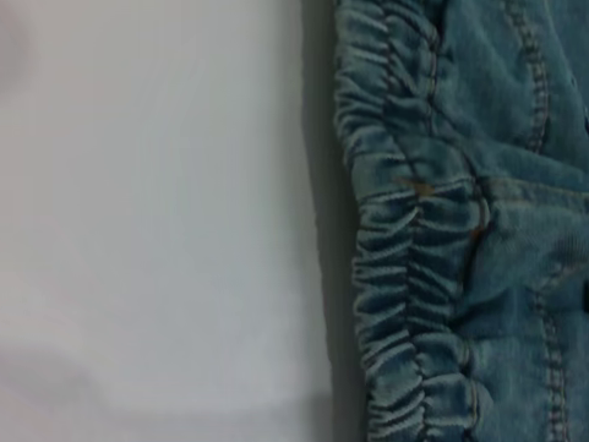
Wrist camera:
> At what distance from the camera does pixel column 369, row 306 appear?
28.9 cm
> gathered waist visible?
yep
> Measured from the camera, is pixel column 370, row 426 farther than pixel column 462, row 94?
nope
